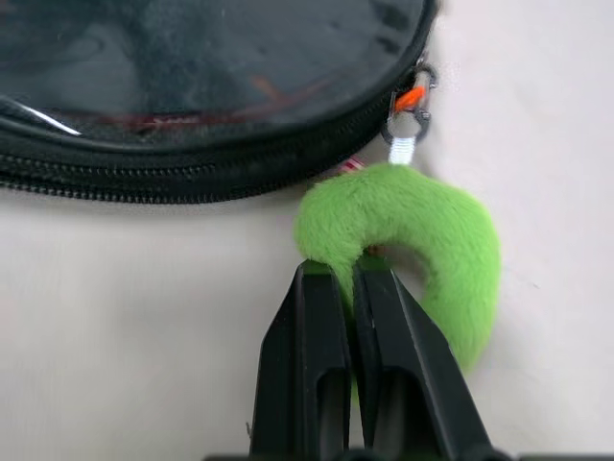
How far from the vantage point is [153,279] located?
10.7 cm

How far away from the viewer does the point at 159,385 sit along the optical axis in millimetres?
102

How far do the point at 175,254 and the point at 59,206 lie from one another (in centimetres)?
3.2

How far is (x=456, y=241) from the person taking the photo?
0.092 metres

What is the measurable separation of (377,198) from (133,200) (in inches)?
2.45

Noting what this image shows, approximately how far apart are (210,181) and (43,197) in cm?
4.3

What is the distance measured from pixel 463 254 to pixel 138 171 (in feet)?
0.262

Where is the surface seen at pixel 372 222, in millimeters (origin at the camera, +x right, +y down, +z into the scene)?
(17, -2, 91)

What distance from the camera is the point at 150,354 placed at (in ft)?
0.339

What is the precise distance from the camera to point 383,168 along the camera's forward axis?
0.322 ft

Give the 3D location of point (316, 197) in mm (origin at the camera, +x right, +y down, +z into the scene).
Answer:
(3, -8, 94)

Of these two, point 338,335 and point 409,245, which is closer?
point 338,335

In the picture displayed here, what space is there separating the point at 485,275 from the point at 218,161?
0.071m

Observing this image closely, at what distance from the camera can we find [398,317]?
0.068 meters

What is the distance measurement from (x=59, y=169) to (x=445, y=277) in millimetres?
94

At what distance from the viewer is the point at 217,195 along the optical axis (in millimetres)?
101

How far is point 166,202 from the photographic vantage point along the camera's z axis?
9.9 cm

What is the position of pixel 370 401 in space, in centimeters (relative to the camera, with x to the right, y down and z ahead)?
(1.2, 2.9, 6.4)

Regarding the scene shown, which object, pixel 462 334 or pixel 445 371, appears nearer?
pixel 445 371

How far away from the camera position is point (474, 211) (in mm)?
96
